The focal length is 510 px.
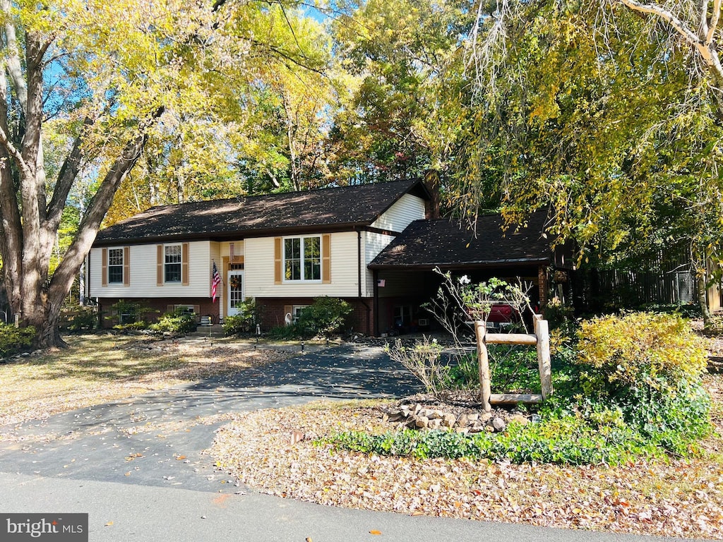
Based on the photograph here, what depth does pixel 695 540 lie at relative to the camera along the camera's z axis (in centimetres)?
379

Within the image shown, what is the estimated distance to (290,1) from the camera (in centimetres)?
1534

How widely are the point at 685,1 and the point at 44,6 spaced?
15866 millimetres

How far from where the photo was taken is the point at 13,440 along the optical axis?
6859mm

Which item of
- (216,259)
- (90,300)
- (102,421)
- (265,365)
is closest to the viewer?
(102,421)

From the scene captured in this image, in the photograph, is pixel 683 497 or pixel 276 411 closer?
pixel 683 497

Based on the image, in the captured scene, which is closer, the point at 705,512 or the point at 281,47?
the point at 705,512

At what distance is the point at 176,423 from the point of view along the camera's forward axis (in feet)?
24.3

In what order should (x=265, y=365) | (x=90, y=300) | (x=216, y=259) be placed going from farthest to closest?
(x=90, y=300), (x=216, y=259), (x=265, y=365)

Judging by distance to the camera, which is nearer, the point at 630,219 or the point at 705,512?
the point at 705,512

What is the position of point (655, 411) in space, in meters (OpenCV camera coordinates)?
(3.51, 1.67, 6.04)

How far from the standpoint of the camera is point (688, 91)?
23.4ft

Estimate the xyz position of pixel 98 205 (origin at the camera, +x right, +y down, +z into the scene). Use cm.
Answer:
(-830, -208, 1598)

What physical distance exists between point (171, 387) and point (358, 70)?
23.6m

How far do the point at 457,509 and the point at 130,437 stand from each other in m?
4.59

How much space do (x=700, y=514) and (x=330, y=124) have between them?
3125cm

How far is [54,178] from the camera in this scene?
1495 inches

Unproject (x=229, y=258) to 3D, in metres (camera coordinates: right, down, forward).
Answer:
(-5.69, -0.53, 21.86)

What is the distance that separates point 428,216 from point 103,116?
1476 cm

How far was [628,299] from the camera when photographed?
1895 cm

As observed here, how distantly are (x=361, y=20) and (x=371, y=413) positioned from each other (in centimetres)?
1527

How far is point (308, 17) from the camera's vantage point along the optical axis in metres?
17.3

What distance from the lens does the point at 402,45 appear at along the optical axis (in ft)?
88.1
